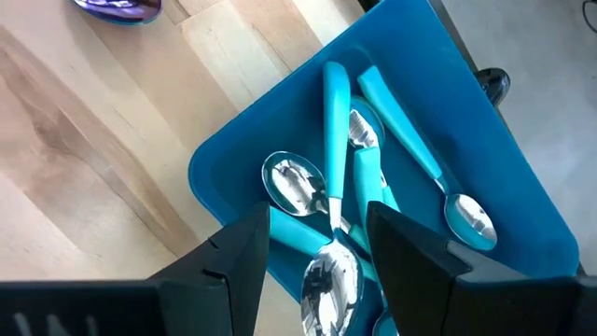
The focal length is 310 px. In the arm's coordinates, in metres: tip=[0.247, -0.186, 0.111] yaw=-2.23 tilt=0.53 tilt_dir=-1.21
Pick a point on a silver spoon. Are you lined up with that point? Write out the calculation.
Silver spoon: pixel (291, 176)
Where the gripper would land: (264, 205)
Gap right in the picture ~ 0.013 m
Gap up in the picture ~ 0.019 m
Picture right, in the arm's axes = (cos(yaw), sin(yaw)) = (cos(-2.23), sin(-2.23)) = (-0.612, -0.790)
Picture up, in the arm's axes = (-sin(yaw), cos(yaw)) = (0.790, -0.612)
Move = gap right * picture right + gap up * picture up = 0.013 * (-0.612, -0.790) + 0.019 * (0.790, -0.612) = (0.007, -0.022) m
Target = tip + move = (0.247, -0.186) + (0.007, -0.022) = (0.254, -0.208) m
Length of the move = sqrt(0.007**2 + (-0.022)**2) = 0.023 m
Lined up (within 0.02 m)? 0.023 >= 0.02, so no
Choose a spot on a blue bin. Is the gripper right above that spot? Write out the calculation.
Blue bin: pixel (396, 40)
Where the gripper would land: (264, 205)
Gap right in the picture ~ 0.093 m
Gap up in the picture ~ 0.124 m
Picture right, in the arm's axes = (cos(yaw), sin(yaw)) = (cos(-2.23), sin(-2.23)) = (-0.612, -0.790)
Picture up, in the arm's axes = (-sin(yaw), cos(yaw)) = (0.790, -0.612)
Move = gap right * picture right + gap up * picture up = 0.093 * (-0.612, -0.790) + 0.124 * (0.790, -0.612) = (0.041, -0.149) m
Target = tip + move = (0.247, -0.186) + (0.041, -0.149) = (0.288, -0.335) m
Length of the move = sqrt(0.041**2 + (-0.149)**2) = 0.155 m
Lined up (within 0.02 m)? 0.155 >= 0.02, so no
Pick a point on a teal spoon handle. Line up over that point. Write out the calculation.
Teal spoon handle: pixel (378, 94)
Where the gripper would land: (264, 205)
Gap right in the picture ~ 0.084 m
Gap up in the picture ~ 0.084 m
Picture right, in the arm's axes = (cos(yaw), sin(yaw)) = (cos(-2.23), sin(-2.23)) = (-0.612, -0.790)
Picture up, in the arm's axes = (-sin(yaw), cos(yaw)) = (0.790, -0.612)
Move = gap right * picture right + gap up * picture up = 0.084 * (-0.612, -0.790) + 0.084 * (0.790, -0.612) = (0.015, -0.118) m
Target = tip + move = (0.247, -0.186) + (0.015, -0.118) = (0.262, -0.304) m
Length of the move = sqrt(0.015**2 + (-0.118)**2) = 0.119 m
Already lined up (within 0.02 m)? 0.119 >= 0.02, so no
